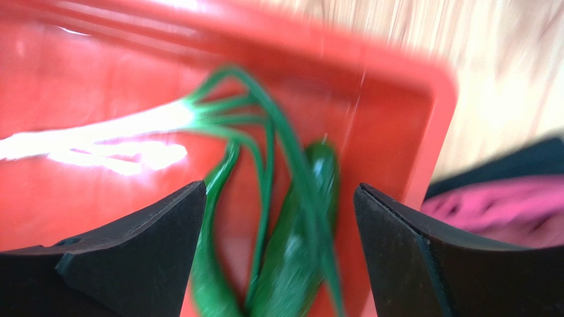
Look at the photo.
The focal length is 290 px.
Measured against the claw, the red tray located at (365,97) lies right.
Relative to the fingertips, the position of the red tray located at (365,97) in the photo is higher.
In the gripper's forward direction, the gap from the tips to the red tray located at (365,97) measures 7.5 cm.
